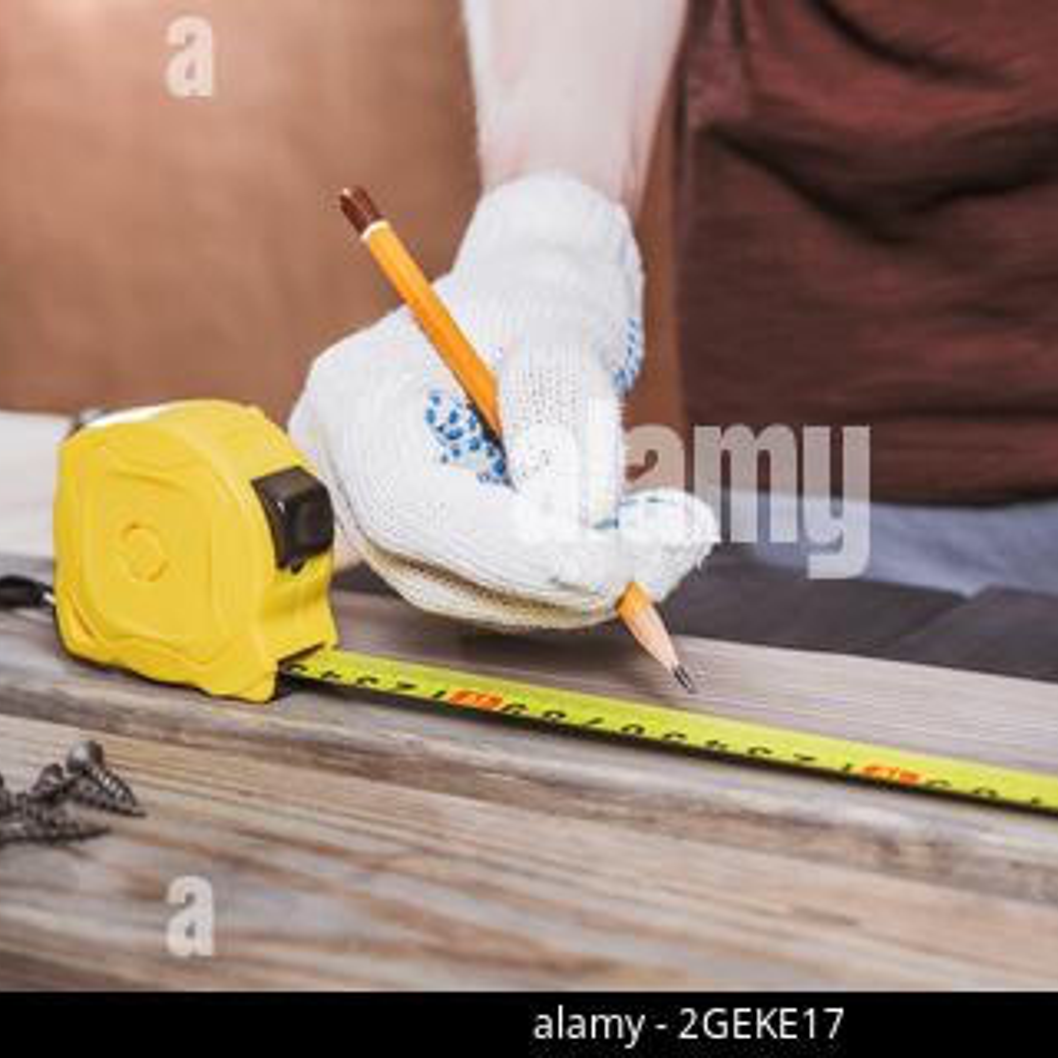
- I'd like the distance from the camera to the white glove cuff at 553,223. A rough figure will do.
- Seen from the camera, the white glove cuff at 553,223 lies at a depth of 31 inches.
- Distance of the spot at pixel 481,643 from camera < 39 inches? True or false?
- True
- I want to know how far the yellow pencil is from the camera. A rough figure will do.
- Looking through the camera, the yellow pencil is about 27 inches away.
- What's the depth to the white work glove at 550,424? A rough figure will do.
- In this image, the depth of the white work glove at 550,424 is roughly 26 inches.
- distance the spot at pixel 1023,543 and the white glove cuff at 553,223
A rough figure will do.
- The estimated distance from the white glove cuff at 553,223 to the spot at pixel 1023,543 is 7 inches.
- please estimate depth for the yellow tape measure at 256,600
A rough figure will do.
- Relative to the camera, the yellow tape measure at 256,600 sits at a depth of 26 inches.
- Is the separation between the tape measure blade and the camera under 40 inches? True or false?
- True
